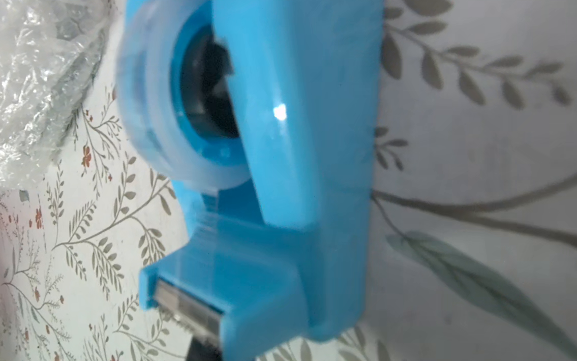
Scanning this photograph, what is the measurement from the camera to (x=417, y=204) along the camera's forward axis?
0.09m

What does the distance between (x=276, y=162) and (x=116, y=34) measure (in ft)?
0.47

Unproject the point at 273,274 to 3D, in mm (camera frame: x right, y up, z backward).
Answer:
(-4, -19, -81)

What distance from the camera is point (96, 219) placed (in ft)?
0.62

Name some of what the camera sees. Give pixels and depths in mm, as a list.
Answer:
- blue tape dispenser (275, 102): 64 mm

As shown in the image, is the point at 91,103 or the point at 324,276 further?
the point at 91,103

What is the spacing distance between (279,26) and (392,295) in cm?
6.8

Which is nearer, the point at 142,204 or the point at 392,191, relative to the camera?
the point at 392,191

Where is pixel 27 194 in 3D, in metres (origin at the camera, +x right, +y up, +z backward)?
(-0.231, -0.014, -0.268)

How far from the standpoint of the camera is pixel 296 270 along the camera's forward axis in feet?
0.27

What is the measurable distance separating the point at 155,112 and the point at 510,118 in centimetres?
7.2

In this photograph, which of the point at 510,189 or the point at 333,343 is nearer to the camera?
the point at 510,189

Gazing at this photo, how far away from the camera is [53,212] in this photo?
231mm

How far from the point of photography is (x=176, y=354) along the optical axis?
0.497 ft

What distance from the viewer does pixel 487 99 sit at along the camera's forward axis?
0.08 m

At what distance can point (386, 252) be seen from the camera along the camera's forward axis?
95 millimetres

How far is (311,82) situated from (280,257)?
3.8 centimetres

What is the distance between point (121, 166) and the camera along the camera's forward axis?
0.17 metres
